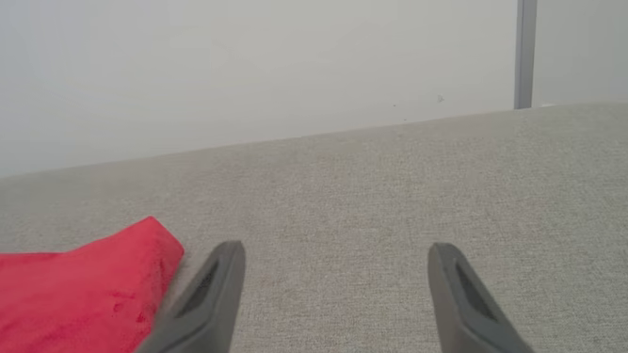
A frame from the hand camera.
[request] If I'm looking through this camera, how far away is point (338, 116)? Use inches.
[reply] I'd say 26.5 inches.
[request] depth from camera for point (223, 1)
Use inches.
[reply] It's 23.9 inches away.
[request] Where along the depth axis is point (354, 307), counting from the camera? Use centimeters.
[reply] Around 26.8 centimeters.
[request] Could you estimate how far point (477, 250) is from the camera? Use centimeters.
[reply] The depth is 28.8 centimeters.
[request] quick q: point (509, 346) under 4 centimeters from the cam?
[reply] No
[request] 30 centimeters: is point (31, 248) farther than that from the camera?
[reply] Yes
